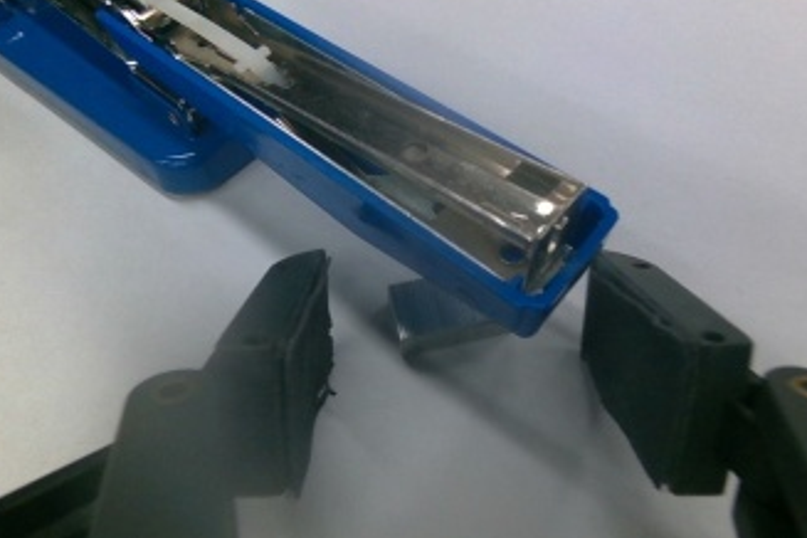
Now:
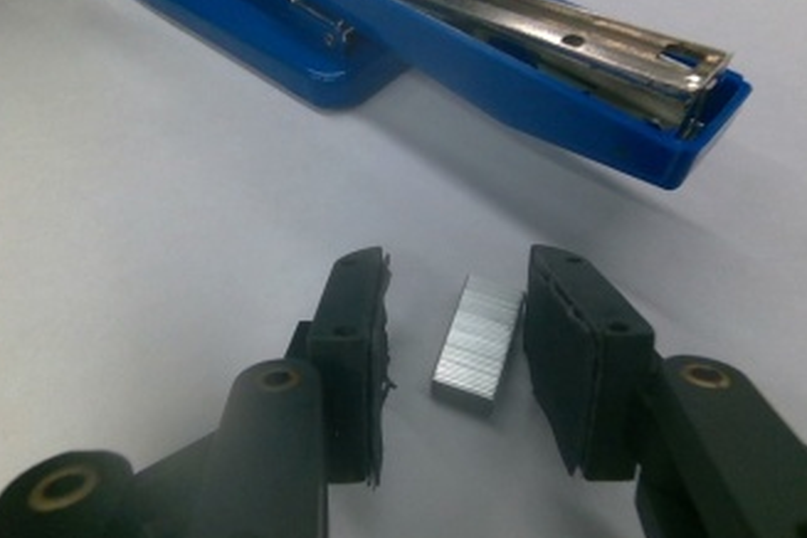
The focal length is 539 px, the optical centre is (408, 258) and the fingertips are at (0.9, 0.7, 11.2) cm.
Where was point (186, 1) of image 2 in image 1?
[27, 63]
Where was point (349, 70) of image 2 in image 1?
[198, 152]
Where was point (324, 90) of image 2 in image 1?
[175, 175]
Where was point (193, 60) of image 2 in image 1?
[35, 131]
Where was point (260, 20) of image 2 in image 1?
[103, 88]
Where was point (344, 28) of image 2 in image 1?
[187, 107]
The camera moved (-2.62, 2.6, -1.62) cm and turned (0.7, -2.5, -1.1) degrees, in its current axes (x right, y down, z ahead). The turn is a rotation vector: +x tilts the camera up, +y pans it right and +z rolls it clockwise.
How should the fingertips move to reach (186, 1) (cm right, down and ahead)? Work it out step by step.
Match in image 1: (27, 63)
Lens distortion: small
With the camera's turn undone = (27, 63) rotated by (-0.7, 2.5, 1.1) degrees = (66, 69)
Parallax in x = 66 - 186 = -120 px
Pixels from centre = 66 - 408 = -342 px
Depth = (focal length · move right - pixels from centre · move ahead) / parallax = (539 · (-2.62) - (-342) · (-1.62)) / (-120) = (-1412.18 - 554.04) / (-120) = -1966.22 / (-120) = 16.4 cm
Right of the camera ≈ -6.8 cm
Down from the camera ≈ -7.9 cm
Offset = (right, down, depth) - fingertips = (-6.8, -7.9, 16.4) - (0.9, 0.7, 11.2) = (-7.7, -8.6, 5.2) cm
Is that point where the fingertips would close? no
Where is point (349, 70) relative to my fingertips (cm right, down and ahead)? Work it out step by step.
Match in image 1: (198, 152)
Lens distortion: small
With the camera's turn undone = (198, 152) rotated by (-0.7, 2.5, 1.1) degrees = (227, 157)
Parallax in x = 227 - 349 = -122 px
Pixels from centre = 227 - 408 = -181 px
Depth = (focal length · move right - pixels from centre · move ahead) / parallax = (539 · (-2.62) - (-181) · (-1.62)) / (-122) = (-1412.18 - 293.22) / (-122) = -1705.4 / (-122) = 14.0 cm
Right of the camera = (x - centre x) · depth / focal length = (349 - 408) · 14.0 / 539 = -1.5 cm
Down from the camera = (y - centre y) · depth / focal length = (70 - 258) · 14.0 / 539 = -4.9 cm
Offset = (right, down, depth) - fingertips = (-1.5, -4.9, 14.0) - (0.9, 0.7, 11.2) = (-2.4, -5.6, 2.8) cm
Is that point where the fingertips would close? no
